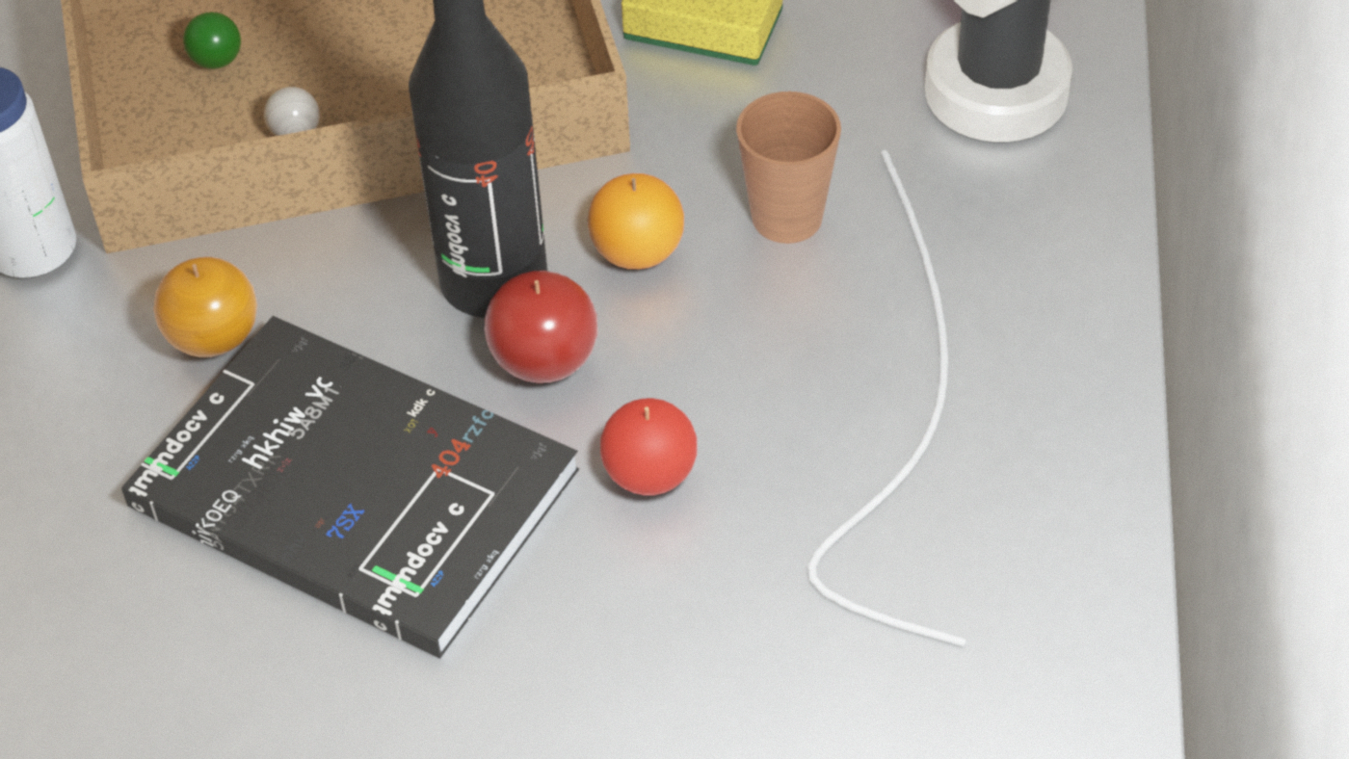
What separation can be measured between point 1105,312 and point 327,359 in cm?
52.7

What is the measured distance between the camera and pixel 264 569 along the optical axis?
145.8cm

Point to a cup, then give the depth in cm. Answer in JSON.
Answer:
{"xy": [788, 186], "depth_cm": 157.2}

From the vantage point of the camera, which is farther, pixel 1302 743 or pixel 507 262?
pixel 507 262

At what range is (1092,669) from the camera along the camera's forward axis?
1401 millimetres

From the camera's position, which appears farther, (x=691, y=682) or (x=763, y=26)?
(x=763, y=26)

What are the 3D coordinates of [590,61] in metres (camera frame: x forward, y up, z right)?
(1.746, 0.239, -0.063)

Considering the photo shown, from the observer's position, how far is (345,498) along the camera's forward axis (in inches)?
57.95

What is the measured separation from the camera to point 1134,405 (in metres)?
1.53

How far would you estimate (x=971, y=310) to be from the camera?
158.4 cm

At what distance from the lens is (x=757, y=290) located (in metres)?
1.60

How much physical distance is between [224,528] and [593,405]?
0.833 feet

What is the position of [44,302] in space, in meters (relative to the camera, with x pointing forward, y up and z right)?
(1.610, 0.053, -0.437)

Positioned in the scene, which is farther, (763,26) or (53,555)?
(763,26)

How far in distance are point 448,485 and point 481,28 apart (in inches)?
11.37

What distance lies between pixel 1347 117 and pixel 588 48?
0.65m

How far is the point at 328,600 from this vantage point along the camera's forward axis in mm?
1441

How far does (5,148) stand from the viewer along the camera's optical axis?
1.53 meters
